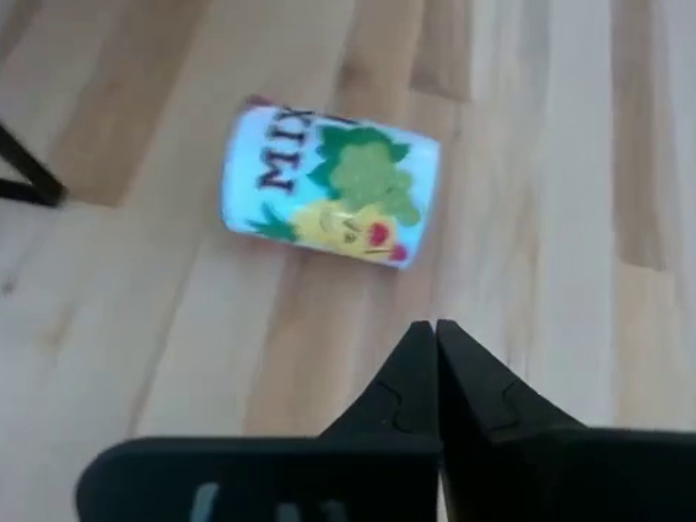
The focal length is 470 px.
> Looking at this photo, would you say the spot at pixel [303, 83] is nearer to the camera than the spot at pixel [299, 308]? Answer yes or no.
no
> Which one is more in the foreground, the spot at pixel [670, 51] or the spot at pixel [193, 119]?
the spot at pixel [193, 119]
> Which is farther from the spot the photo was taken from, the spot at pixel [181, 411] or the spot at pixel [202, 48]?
the spot at pixel [202, 48]
